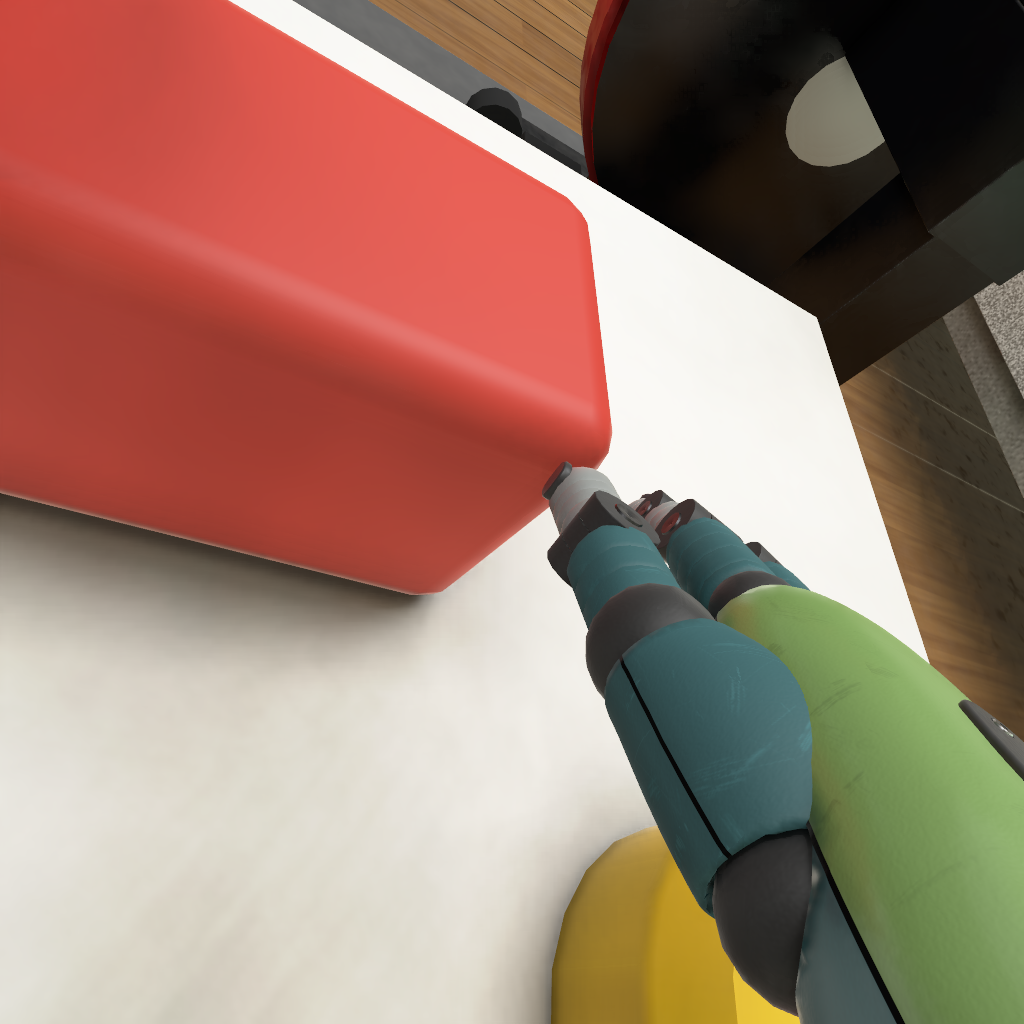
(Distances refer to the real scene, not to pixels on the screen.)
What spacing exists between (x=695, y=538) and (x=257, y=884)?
0.594 feet

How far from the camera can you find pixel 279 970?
0.236 meters

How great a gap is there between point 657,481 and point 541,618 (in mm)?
142

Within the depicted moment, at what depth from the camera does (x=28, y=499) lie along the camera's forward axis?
249 mm

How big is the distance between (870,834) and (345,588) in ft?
0.828

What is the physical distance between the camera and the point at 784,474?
0.551 metres

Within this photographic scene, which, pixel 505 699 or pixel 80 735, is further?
pixel 505 699

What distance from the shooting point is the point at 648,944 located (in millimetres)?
253

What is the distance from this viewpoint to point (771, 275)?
1114 mm

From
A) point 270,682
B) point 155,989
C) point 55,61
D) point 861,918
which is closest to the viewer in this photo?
point 861,918

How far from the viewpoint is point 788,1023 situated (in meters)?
0.246

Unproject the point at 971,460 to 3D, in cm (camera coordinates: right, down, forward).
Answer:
(118.3, -13.3, 198.6)

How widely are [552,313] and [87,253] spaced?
0.435 feet

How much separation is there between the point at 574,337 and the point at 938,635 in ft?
4.811

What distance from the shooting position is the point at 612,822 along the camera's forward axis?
0.330m

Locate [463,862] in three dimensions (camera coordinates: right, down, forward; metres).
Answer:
(-0.018, 0.129, 0.284)

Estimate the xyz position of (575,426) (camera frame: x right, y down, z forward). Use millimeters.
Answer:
(19, -26, 233)

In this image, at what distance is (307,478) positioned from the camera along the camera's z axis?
0.239 m

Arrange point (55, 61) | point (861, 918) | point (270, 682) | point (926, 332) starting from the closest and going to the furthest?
point (861, 918)
point (55, 61)
point (270, 682)
point (926, 332)

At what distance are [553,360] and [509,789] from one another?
0.571ft

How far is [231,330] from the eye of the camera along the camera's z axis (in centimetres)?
18.8

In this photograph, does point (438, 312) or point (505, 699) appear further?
point (505, 699)

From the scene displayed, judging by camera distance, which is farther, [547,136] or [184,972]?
[547,136]
